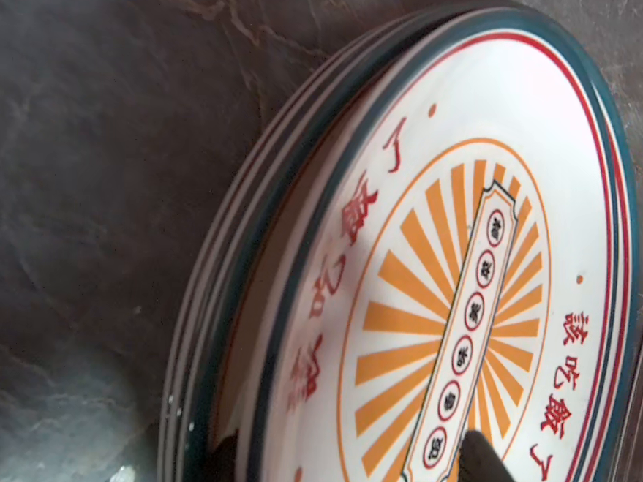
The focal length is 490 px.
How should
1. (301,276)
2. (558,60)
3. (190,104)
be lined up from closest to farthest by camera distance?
(301,276) → (190,104) → (558,60)

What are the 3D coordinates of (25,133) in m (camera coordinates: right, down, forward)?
(-0.059, -0.021, 0.101)

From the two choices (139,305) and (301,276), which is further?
(139,305)

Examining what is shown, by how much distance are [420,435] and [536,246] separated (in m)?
0.075

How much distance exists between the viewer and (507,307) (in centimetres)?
17.0

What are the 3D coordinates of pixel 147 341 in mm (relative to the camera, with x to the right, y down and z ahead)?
(-41, 21, 124)

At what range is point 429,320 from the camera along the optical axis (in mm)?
143

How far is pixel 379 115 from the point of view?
0.336ft

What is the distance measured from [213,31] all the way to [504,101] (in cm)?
8.6

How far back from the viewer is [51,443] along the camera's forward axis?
0.116 metres

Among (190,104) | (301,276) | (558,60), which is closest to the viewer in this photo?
(301,276)

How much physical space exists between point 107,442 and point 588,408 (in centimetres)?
18.1

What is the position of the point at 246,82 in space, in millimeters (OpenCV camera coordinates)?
(-19, -39, 126)

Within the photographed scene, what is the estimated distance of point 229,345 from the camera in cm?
9.5

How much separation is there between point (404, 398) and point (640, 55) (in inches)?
9.58

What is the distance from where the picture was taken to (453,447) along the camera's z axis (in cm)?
15.8

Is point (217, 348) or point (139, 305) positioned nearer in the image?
point (217, 348)

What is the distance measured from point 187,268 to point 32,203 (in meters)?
0.036

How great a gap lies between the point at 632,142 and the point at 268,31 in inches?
9.46

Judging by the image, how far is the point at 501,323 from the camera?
6.65 inches

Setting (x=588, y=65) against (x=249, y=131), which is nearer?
(x=249, y=131)

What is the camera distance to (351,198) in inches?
4.17

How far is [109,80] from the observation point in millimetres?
108
